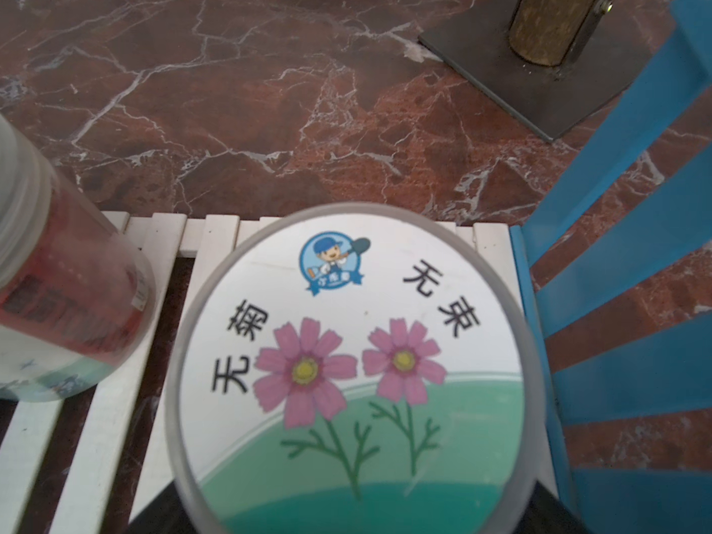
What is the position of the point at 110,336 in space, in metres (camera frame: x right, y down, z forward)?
(-0.107, 0.028, 0.146)

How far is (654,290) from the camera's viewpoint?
0.665ft

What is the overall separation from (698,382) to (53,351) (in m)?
0.210

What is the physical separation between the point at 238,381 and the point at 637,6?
18.34 inches

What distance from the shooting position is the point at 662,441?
16.7cm

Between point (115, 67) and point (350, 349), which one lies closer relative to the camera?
point (350, 349)

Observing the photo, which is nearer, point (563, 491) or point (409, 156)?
point (563, 491)

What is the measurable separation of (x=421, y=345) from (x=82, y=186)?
0.855 feet

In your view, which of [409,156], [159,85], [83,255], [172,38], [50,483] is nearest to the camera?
[83,255]

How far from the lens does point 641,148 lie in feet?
0.407

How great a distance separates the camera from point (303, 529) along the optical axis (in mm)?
59

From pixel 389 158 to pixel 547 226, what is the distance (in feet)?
0.378

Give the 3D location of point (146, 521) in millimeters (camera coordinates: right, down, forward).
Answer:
(-41, 47, 65)

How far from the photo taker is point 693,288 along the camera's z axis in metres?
0.204

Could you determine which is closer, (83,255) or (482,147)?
(83,255)

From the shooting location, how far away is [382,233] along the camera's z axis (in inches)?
3.58

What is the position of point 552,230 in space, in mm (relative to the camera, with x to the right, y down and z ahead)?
(96, -16, 168)

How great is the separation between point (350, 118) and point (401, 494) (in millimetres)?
246

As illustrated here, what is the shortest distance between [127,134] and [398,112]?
203mm

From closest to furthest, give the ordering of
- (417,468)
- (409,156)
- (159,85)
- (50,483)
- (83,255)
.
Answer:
(417,468)
(83,255)
(50,483)
(409,156)
(159,85)

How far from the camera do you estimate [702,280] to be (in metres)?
0.206

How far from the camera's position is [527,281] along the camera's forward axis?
0.593 ft

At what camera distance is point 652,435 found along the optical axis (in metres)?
0.168
